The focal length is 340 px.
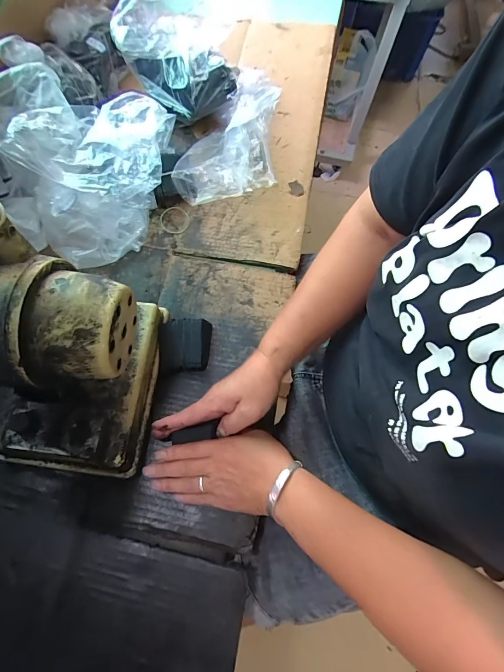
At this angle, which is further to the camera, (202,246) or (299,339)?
(202,246)

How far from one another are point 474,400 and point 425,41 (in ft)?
7.80

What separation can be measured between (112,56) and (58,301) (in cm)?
66.3

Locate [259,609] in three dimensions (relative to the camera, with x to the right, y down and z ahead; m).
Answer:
(0.007, 0.326, 0.416)

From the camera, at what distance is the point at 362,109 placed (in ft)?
4.69

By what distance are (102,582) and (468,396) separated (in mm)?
403

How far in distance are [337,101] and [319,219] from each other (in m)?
0.71

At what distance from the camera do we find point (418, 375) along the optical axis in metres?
0.27

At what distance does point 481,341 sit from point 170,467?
0.32 m

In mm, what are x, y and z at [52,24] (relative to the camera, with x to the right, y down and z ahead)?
(-357, -556, 566)

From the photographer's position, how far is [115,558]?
14.70 inches

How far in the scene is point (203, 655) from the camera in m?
0.34

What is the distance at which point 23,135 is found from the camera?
0.38 meters

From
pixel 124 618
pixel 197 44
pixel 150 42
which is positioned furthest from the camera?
pixel 197 44

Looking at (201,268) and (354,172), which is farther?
(354,172)

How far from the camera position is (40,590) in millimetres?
359

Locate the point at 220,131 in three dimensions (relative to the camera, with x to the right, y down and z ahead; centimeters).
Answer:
(-6.0, -38.2, 61.9)

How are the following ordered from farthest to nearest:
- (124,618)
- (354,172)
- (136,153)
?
1. (354,172)
2. (136,153)
3. (124,618)

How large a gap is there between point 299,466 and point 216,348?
0.20 metres

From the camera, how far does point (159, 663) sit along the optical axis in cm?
34.3

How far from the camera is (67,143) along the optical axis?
1.507 ft

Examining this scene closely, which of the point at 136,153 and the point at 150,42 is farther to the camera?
the point at 150,42

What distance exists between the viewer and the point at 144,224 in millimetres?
514
